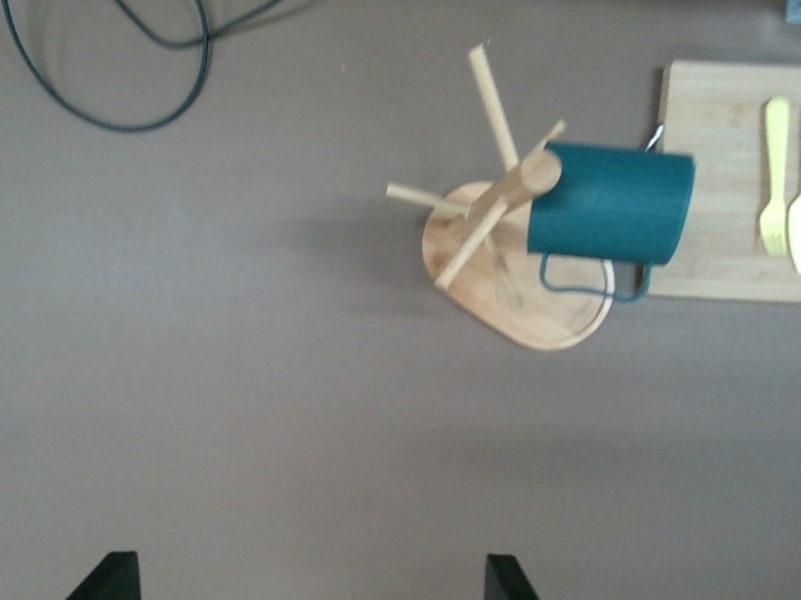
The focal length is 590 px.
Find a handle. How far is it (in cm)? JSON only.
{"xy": [777, 109], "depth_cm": 59.7}
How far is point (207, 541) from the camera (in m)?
0.678
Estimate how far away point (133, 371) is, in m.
0.658
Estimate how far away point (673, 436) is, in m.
0.656
